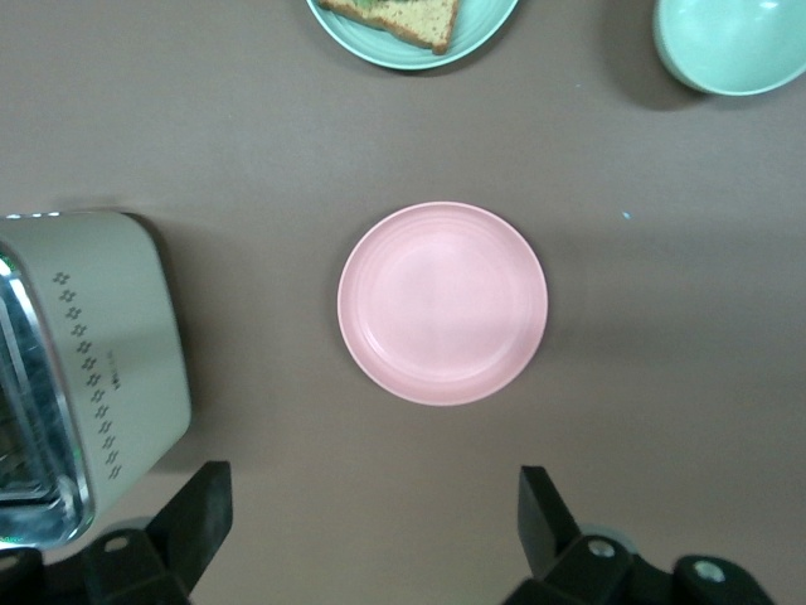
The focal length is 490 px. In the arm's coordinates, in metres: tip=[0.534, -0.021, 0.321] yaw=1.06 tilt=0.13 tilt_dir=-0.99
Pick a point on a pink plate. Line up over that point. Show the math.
Pink plate: at (443, 299)
Going straight down, the gripper lands at: (416, 303)
Offset right in the image ≈ 0.027 m
Offset up in the image ≈ 0.005 m
Image right, in the arm's axes = (cos(yaw), sin(yaw)) = (cos(1.06), sin(1.06)) = (0.489, 0.872)
Image up, in the arm's axes = (-sin(yaw), cos(yaw)) = (-0.872, 0.489)
Move = offset right × image right + offset up × image up = 0.027 × (0.489, 0.872) + 0.005 × (-0.872, 0.489) = (0.009, 0.026) m
Goal = tip + move = (0.534, -0.021) + (0.009, 0.026) = (0.543, 0.005) m
Length of the move = √(0.009² + 0.026²) = 0.028 m
Lined up before moving (within 0.02 m)? 0.028 ≥ 0.02, so no
